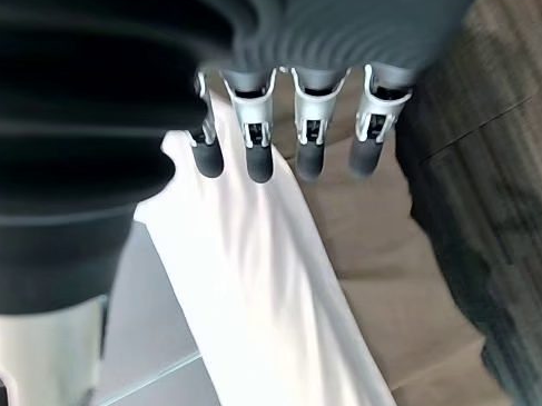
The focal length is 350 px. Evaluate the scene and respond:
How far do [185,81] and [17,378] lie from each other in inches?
2.63

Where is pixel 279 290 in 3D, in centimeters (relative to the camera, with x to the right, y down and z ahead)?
(1.2, 12.0, 47.0)

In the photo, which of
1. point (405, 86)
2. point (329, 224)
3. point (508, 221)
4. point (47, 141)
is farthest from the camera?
point (508, 221)

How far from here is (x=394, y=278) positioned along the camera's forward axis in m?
0.540

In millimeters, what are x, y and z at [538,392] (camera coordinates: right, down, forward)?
(556, 394, 705)

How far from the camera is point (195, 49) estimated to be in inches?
2.50

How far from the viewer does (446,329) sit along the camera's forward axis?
0.552m

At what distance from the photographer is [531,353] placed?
691 millimetres

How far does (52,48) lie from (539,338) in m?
0.877

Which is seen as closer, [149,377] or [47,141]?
[47,141]

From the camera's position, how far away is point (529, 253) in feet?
2.089

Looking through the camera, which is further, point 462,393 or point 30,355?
point 462,393

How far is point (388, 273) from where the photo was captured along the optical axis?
539mm

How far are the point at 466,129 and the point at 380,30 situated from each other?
0.669m

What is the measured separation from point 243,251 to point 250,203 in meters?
0.067

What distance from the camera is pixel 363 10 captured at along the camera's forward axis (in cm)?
7.2

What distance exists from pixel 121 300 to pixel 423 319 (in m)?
0.825

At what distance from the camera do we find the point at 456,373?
0.544 meters

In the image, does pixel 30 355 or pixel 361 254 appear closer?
pixel 30 355

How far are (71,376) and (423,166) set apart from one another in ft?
2.533

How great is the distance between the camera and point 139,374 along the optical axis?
3.228ft

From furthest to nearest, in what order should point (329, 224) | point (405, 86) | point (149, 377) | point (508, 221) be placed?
1. point (149, 377)
2. point (508, 221)
3. point (329, 224)
4. point (405, 86)

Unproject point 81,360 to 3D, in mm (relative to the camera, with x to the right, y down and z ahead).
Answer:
(-41, 34, 73)
